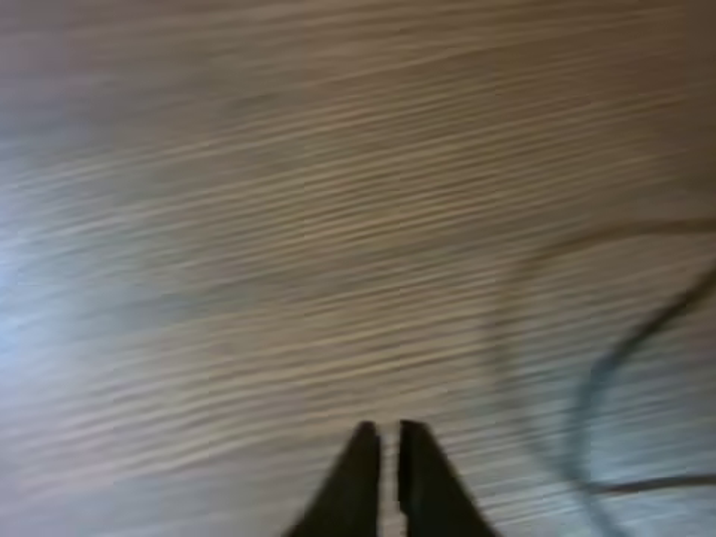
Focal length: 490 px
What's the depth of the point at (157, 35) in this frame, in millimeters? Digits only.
140
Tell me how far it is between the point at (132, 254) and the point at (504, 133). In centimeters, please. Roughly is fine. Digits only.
12
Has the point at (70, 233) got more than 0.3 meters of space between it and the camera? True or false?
False.
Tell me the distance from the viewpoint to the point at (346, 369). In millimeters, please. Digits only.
149
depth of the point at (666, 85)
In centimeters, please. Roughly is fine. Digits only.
14
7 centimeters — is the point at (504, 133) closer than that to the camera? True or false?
False.
